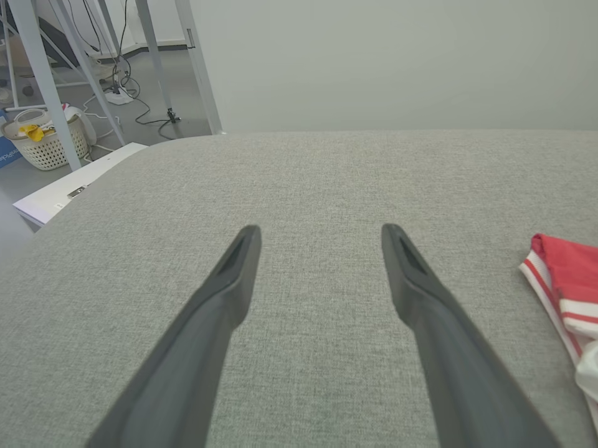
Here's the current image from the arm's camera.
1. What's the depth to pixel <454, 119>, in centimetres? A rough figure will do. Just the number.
55
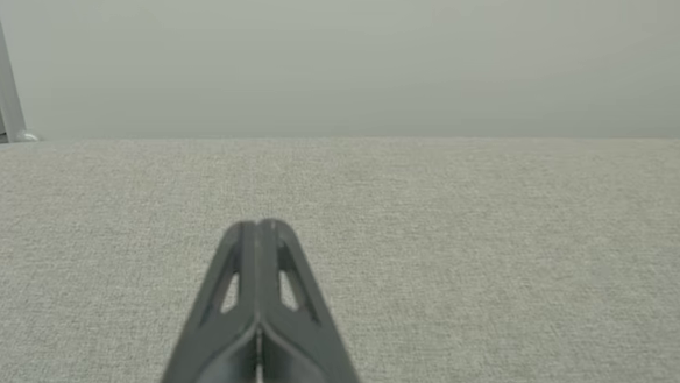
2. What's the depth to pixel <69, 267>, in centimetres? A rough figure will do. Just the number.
28
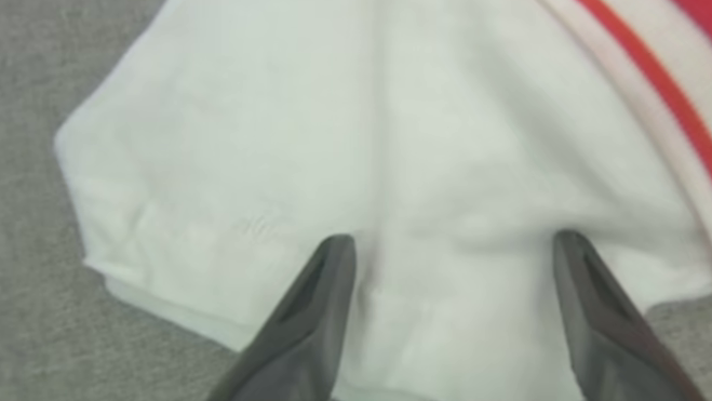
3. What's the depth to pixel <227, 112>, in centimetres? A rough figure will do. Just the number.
11
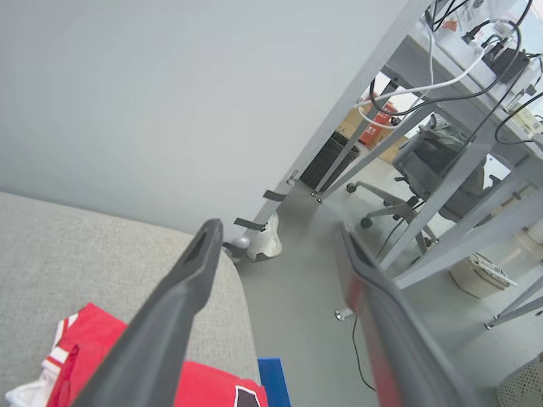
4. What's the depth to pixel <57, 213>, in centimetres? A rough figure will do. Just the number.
31
